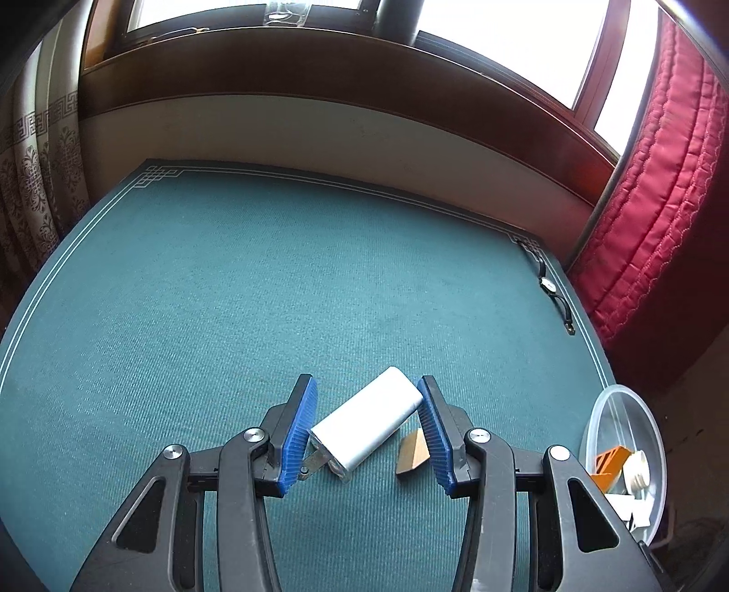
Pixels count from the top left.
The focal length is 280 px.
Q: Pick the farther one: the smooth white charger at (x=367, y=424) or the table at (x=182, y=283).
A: table
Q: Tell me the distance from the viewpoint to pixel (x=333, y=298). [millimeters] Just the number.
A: 249
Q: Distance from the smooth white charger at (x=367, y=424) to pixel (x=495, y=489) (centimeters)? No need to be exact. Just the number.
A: 6
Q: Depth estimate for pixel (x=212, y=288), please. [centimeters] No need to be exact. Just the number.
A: 22
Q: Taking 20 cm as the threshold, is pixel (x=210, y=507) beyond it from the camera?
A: no
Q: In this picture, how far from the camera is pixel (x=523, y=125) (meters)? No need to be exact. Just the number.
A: 0.33
